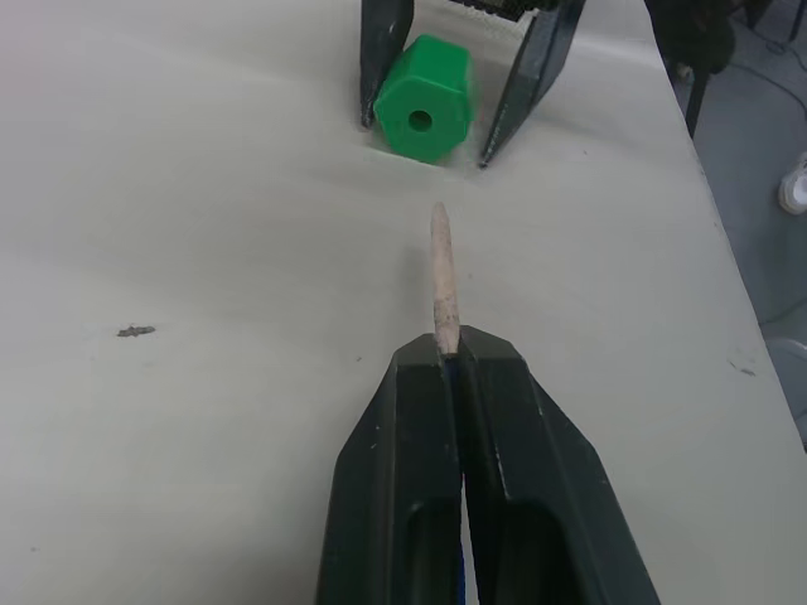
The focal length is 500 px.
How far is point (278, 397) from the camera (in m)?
0.108
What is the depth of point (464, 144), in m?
0.181
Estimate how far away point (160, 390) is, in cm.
10.6
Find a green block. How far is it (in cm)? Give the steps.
Position in the image: (424, 107)
Endpoints: (408, 155), (447, 43)
Size in pixels = sqrt((447 - 408)**2 + (155 - 43)**2) = 119 px
Actual size ~ 3.8 cm
Distance from the camera = focal length * actual size / size in pixels = 500 * 3.8 / 119 = 16.0 cm
